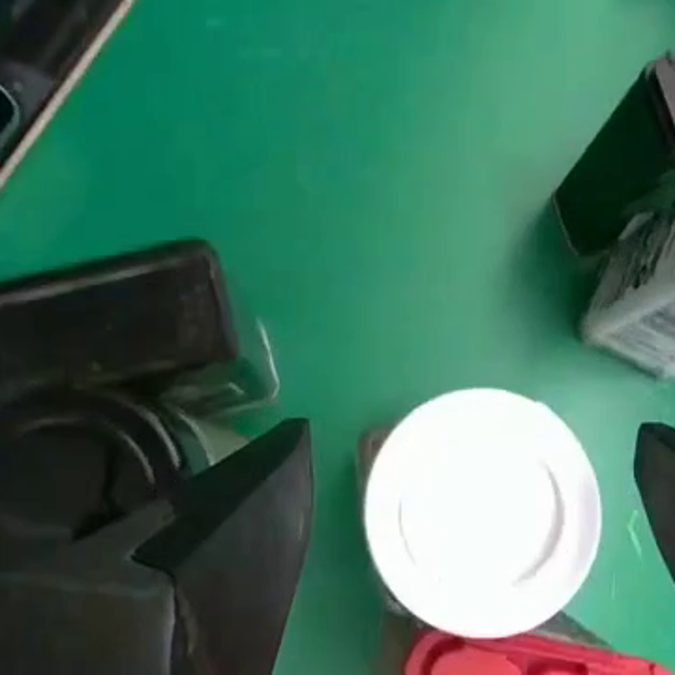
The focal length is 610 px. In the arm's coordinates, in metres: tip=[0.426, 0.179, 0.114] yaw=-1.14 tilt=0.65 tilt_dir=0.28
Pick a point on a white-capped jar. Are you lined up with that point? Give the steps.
White-capped jar: at (484, 507)
Where the gripper would land if it went straight down: (480, 446)
Error right in the image ~ 0.002 m
Error up in the image ~ -0.011 m
Image right, in the arm's axes = (cos(yaw), sin(yaw)) = (cos(-1.14), sin(-1.14)) = (0.418, -0.909)
Image up, in the arm's axes = (-sin(yaw), cos(yaw)) = (0.909, 0.418)
Move = error right * image right + error up * image up = 0.002 * (0.418, -0.909) + (-0.011) * (0.909, 0.418) = (-0.009, -0.006) m
New position = tip + move = (0.426, 0.179) + (-0.009, -0.006) = (0.417, 0.173) m
Length of the move = sqrt((-0.009)**2 + (-0.006)**2) = 0.011 m
Lined up (within 0.02 m)? 0.011 < 0.02, so yes
